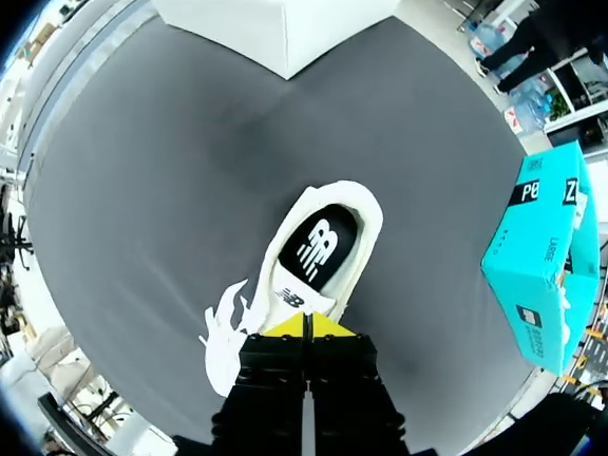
> How far would I have to move to get from the tongue seen at column 291, row 291 to the spot at column 482, row 127 in a straight line in m? Tell me briefly.
Somewhere around 0.413 metres.
> Is the tongue seen at column 291, row 291 nearer the camera than the spot at column 443, row 134 is?
yes
> Which of the spot at column 315, row 265 and the spot at column 330, row 165 is at the greater distance from the camera? Tell me briefly.
The spot at column 330, row 165, I'd say.
